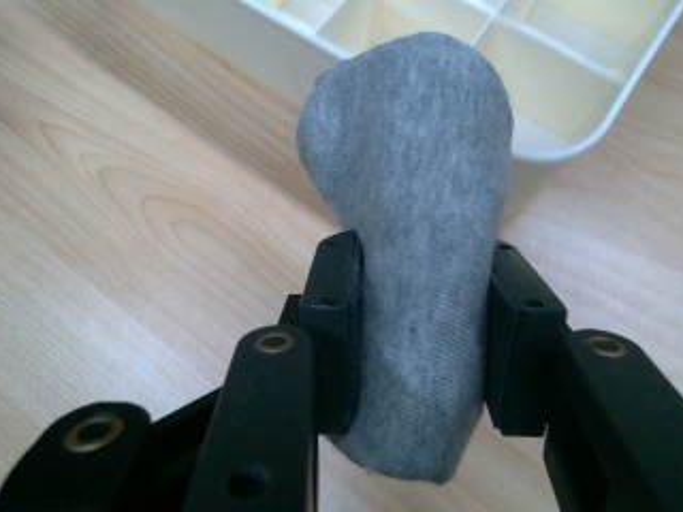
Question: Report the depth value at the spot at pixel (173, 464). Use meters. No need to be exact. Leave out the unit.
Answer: 0.06

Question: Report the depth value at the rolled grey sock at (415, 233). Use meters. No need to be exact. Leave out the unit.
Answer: 0.08

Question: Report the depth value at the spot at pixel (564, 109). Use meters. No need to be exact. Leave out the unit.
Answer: 0.21

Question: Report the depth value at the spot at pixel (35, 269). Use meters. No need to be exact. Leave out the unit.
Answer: 0.24

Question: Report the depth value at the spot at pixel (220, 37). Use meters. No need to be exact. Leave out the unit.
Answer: 0.22

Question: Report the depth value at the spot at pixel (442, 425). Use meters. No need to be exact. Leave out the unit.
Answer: 0.08

